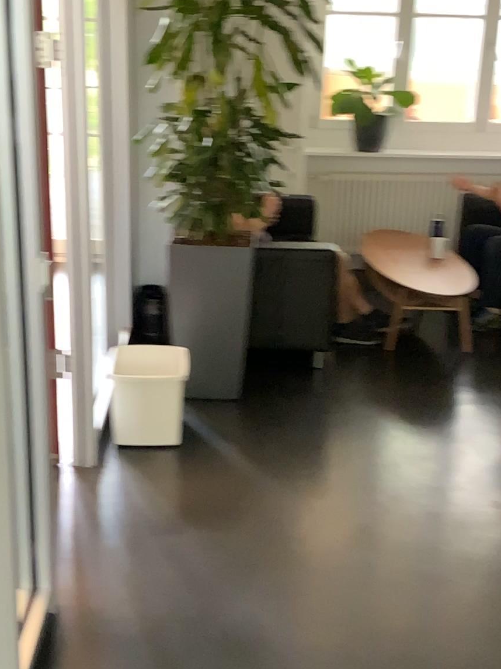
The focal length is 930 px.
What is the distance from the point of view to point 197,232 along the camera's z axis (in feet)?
13.6

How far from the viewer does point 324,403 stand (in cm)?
437

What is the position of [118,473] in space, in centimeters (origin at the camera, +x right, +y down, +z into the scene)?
(-51, 54, 362)

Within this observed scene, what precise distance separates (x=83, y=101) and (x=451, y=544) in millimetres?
1982

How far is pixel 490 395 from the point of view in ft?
15.0

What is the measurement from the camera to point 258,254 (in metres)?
4.60

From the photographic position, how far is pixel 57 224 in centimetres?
322

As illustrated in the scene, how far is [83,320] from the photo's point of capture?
353 centimetres

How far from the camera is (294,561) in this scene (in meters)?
3.03

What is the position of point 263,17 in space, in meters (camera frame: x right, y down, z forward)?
(0.05, -1.30, 3.83)

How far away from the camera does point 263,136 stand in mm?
4090

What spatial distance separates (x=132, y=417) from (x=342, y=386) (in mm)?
1230

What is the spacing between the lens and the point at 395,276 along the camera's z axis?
4.82 metres

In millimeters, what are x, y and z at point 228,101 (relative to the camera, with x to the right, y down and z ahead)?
(-97, -1014, 4054)

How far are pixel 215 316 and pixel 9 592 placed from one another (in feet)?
7.57
